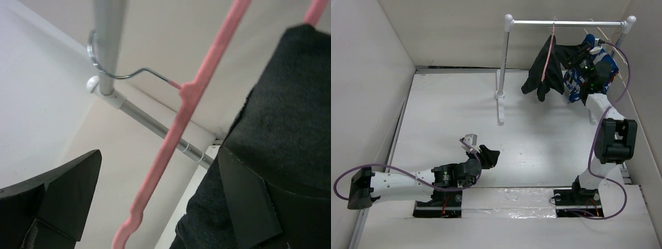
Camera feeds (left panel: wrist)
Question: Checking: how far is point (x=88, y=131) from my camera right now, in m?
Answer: 0.872

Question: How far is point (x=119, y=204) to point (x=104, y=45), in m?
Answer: 0.861

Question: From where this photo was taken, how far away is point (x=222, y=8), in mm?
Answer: 352

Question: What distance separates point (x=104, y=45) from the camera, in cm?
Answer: 15.0

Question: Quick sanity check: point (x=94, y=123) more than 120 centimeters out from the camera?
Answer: nope

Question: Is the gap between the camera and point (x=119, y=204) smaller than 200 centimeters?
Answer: yep

